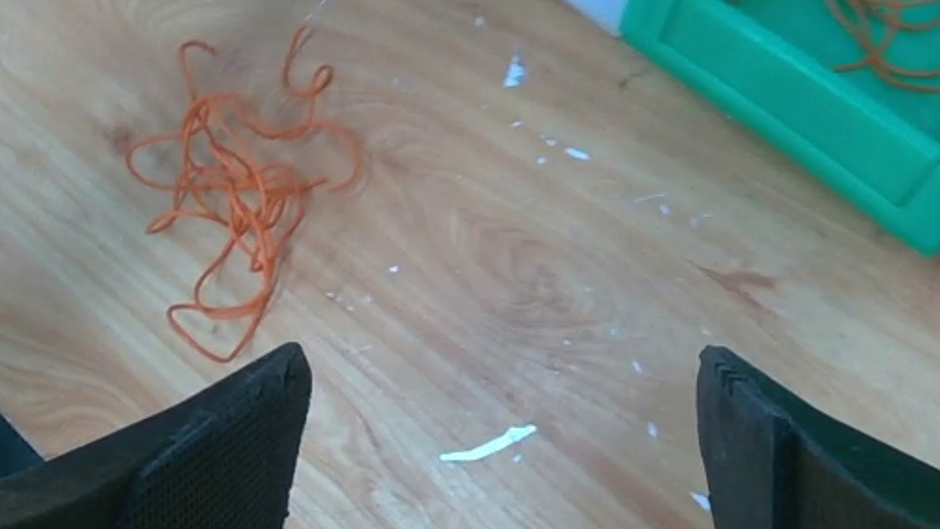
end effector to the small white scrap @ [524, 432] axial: 1.9 inches
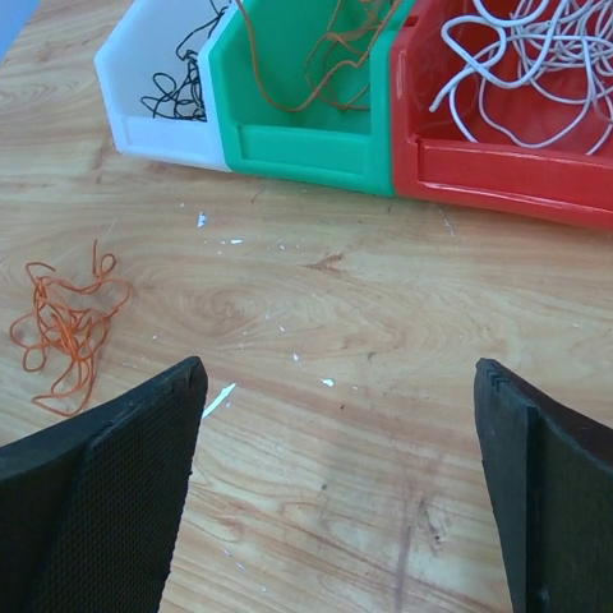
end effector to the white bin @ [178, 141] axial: 9.2 inches
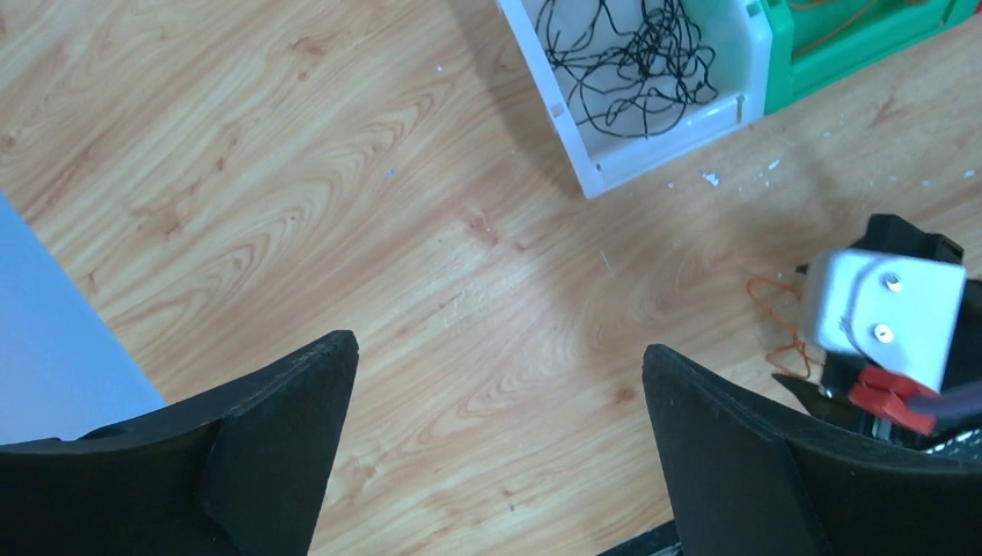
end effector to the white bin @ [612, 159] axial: 7.1 inches
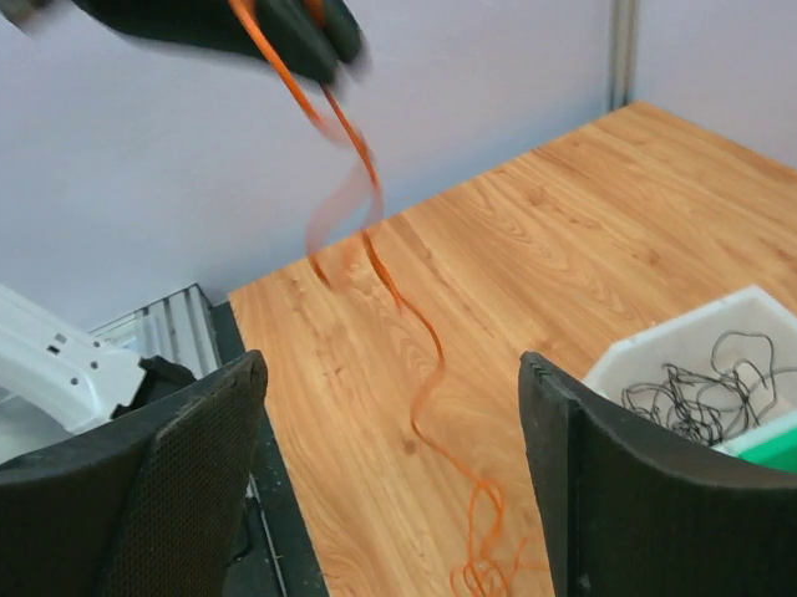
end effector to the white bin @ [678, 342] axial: 7.4 inches
